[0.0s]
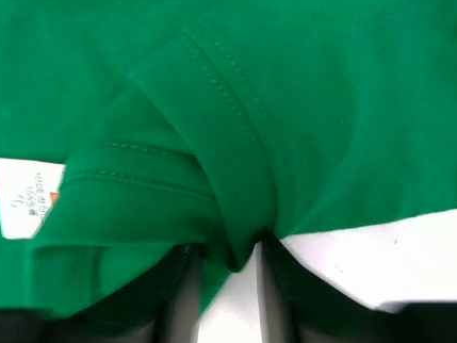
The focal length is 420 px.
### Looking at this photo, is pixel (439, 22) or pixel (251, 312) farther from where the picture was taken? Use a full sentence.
Of pixel (439, 22) and pixel (251, 312), the one sitting further away is pixel (251, 312).

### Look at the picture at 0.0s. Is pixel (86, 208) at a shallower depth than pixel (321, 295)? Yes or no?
No.

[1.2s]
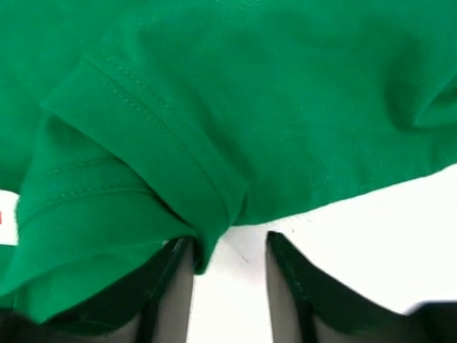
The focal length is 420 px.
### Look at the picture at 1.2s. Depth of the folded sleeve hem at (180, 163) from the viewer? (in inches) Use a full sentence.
The distance between the lens and the folded sleeve hem at (180, 163) is 6 inches.

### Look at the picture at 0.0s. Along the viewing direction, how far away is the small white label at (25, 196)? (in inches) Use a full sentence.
The small white label at (25, 196) has a depth from the camera of 6 inches.

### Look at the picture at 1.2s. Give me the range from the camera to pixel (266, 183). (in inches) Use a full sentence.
The depth of pixel (266, 183) is 7 inches.

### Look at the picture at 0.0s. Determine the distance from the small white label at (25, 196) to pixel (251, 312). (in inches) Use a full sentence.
The distance separating the small white label at (25, 196) and pixel (251, 312) is roughly 4 inches.

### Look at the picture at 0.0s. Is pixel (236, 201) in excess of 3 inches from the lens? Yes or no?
Yes.

